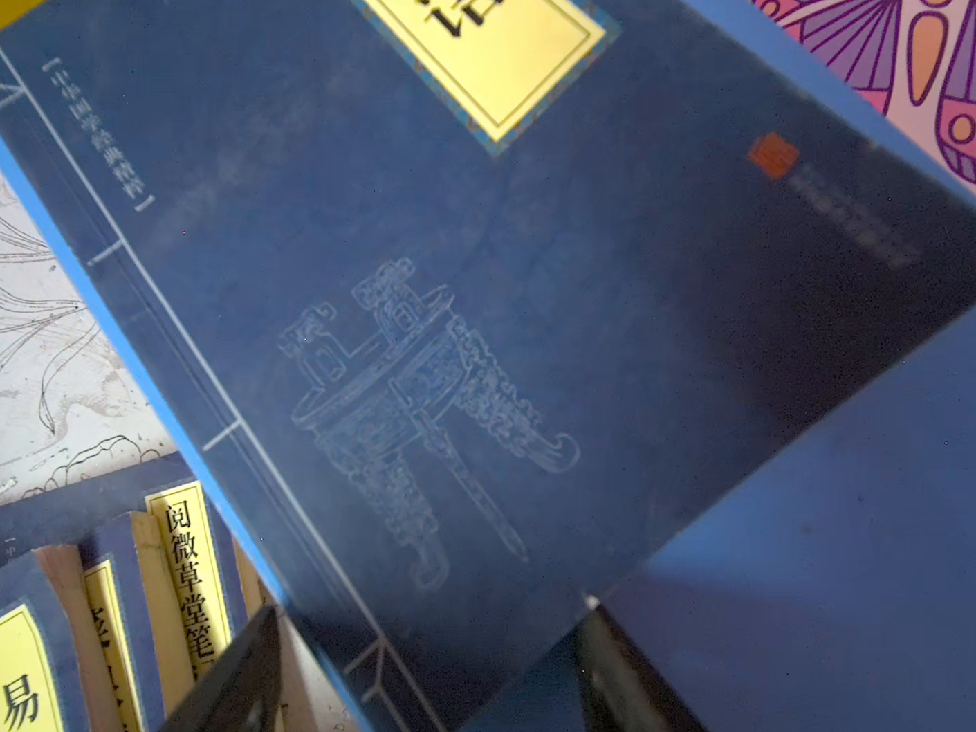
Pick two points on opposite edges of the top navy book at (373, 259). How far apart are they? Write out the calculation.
Real size ≈ 14.1 cm
Opposite edges: (177, 419), (685, 6)
Size in pixels = √((685 - 177)² + (419 - 6)²) = 655 px
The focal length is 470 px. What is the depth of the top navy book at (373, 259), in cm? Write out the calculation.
Distance = focal length · real size / size in pixels = 470 · 14.1 / 655 = 10.1 cm
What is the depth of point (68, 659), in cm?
18.4
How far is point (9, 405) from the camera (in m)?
0.250
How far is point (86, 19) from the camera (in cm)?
12.1
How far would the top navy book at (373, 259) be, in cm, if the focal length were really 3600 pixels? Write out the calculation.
Distance = focal length · real size / size in pixels = 3600 · 14.1 / 655 = 77.5 cm
